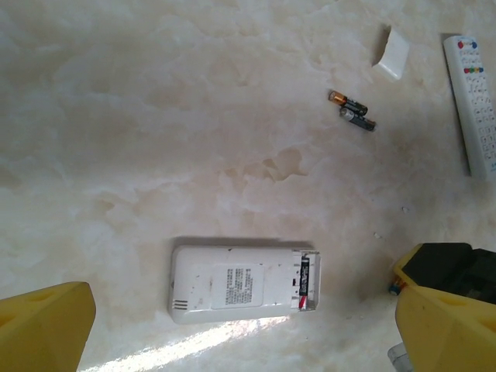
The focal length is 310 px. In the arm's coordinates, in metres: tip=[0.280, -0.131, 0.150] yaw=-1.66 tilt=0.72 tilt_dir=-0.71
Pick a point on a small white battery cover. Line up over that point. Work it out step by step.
Small white battery cover: at (391, 54)
Spot straight below the gripper: (156, 255)
Offset right in the image ≈ 0.235 m
Offset up in the image ≈ 0.204 m
Image right, in the arm's axes = (cos(yaw), sin(yaw)) = (cos(-1.66), sin(-1.66)) = (-0.089, -0.996)
Image up, in the arm's axes = (-sin(yaw), cos(yaw)) = (0.996, -0.089)
Move = offset right × image right + offset up × image up = 0.235 × (-0.089, -0.996) + 0.204 × (0.996, -0.089) = (0.182, -0.252) m
Target = tip + move = (0.280, -0.131) + (0.182, -0.252) = (0.462, -0.383) m
Length of the move = √(0.182² + (-0.252)²) = 0.311 m
Lined up to begin with (within 0.02 m)? 0.311 ≥ 0.02, so no
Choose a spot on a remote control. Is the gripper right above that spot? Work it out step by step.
Remote control: at (473, 101)
Spot straight below the gripper: (156, 255)
Offset right in the image ≈ 0.364 m
Offset up in the image ≈ 0.172 m
Image right, in the arm's axes = (cos(yaw), sin(yaw)) = (cos(-1.66), sin(-1.66)) = (-0.089, -0.996)
Image up, in the arm's axes = (-sin(yaw), cos(yaw)) = (0.996, -0.089)
Move = offset right × image right + offset up × image up = 0.364 × (-0.089, -0.996) + 0.172 × (0.996, -0.089) = (0.139, -0.378) m
Target = tip + move = (0.280, -0.131) + (0.139, -0.378) = (0.419, -0.509) m
Length of the move = √(0.139² + (-0.378)²) = 0.403 m
Lined up (within 0.02 m)? 0.403 ≥ 0.02, so no
